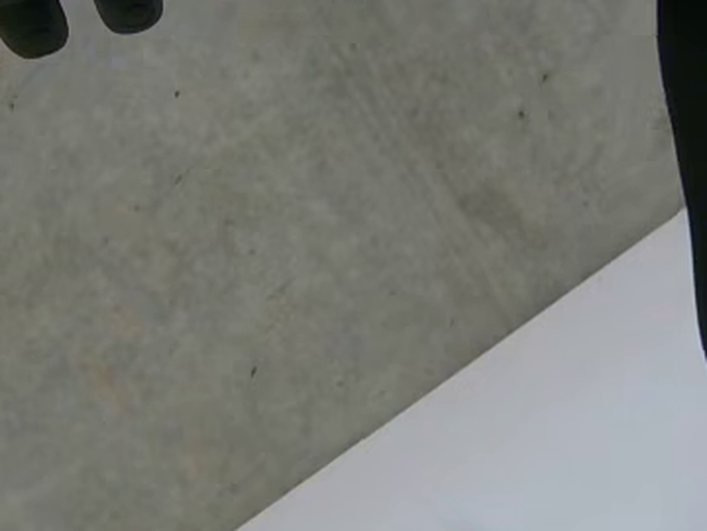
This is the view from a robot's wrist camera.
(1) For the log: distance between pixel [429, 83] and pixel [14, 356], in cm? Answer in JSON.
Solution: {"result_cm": 39.7}
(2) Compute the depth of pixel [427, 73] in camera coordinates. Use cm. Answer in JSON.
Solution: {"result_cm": 64.4}
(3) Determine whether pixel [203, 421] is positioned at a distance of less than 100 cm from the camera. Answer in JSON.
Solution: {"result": true}
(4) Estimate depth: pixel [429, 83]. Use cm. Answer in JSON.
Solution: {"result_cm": 64.5}
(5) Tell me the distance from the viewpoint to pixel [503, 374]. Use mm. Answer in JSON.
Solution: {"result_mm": 595}
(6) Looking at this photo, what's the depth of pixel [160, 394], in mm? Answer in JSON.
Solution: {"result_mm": 619}
